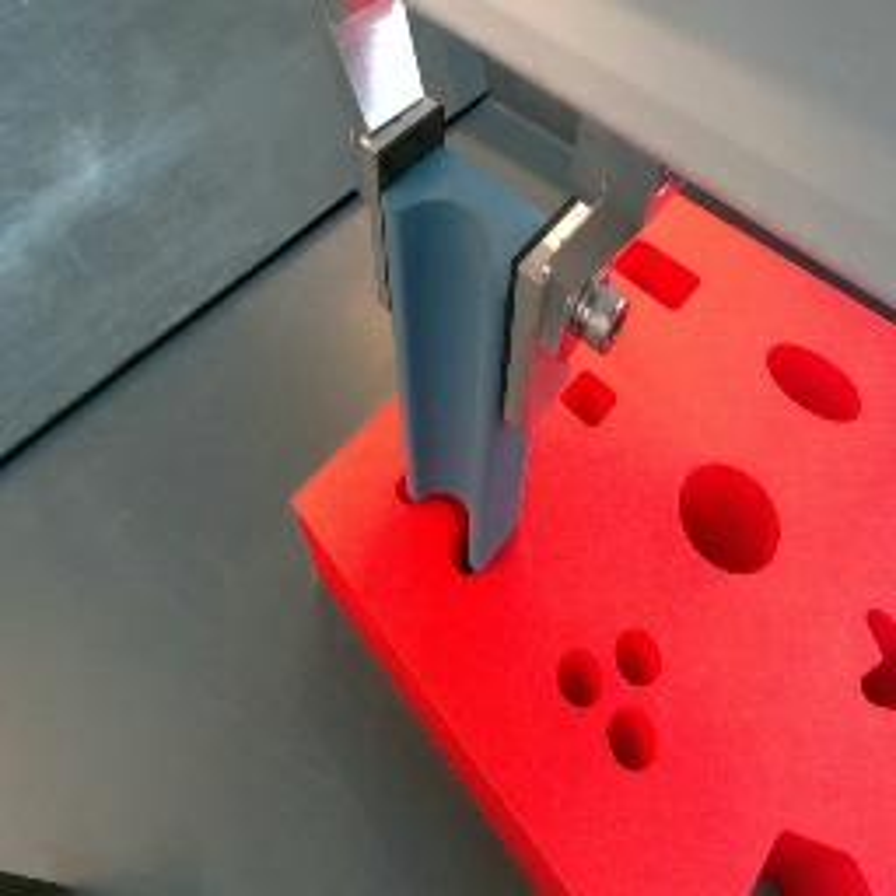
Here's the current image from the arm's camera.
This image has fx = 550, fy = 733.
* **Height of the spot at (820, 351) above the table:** 5.0 centimetres
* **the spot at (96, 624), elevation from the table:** 0.0 centimetres
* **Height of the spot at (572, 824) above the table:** 4.9 centimetres
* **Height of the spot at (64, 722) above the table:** 0.0 centimetres
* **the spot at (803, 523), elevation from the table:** 5.0 centimetres
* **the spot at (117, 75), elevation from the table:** 7.6 centimetres
